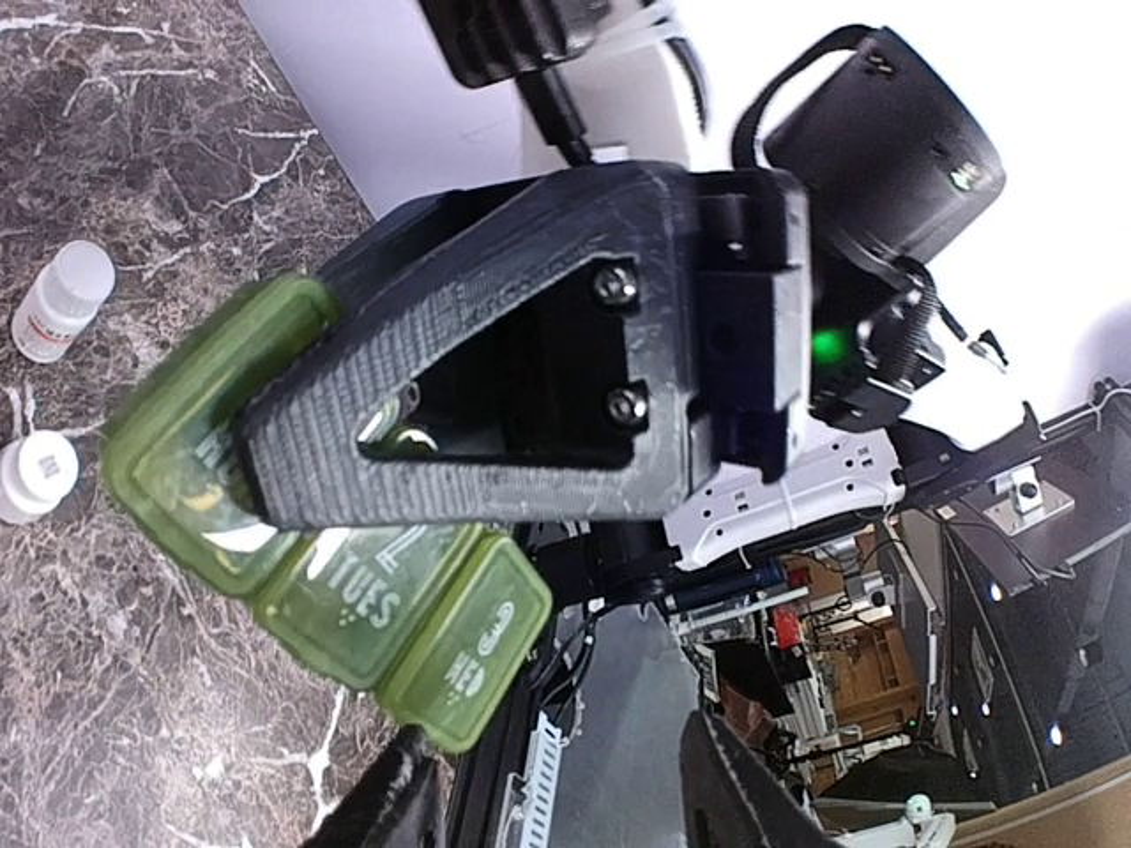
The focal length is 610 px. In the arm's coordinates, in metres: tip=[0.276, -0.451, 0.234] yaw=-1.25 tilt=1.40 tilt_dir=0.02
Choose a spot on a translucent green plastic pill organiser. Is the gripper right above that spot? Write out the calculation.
Translucent green plastic pill organiser: at (421, 617)
Where the gripper would land: (86, 758)
Gap right in the picture ~ -0.021 m, after correcting for the viewing angle (in raw pixels, the point is right of the landing spot)
Gap up in the picture ~ 0.020 m
Picture right, in the arm's axes = (cos(yaw), sin(yaw)) = (cos(-1.25), sin(-1.25)) = (0.315, -0.949)
Picture up, in the arm's axes = (-sin(yaw), cos(yaw)) = (0.949, 0.315)
Move = gap right * picture right + gap up * picture up = -0.021 * (0.315, -0.949) + 0.020 * (0.949, 0.315) = (0.012, 0.026) m
New position = tip + move = (0.276, -0.451) + (0.012, 0.026) = (0.288, -0.425) m
Length of the move = sqrt(0.012**2 + 0.026**2) = 0.029 m
Lined up (within 0.02 m)? 0.029 >= 0.02, so no
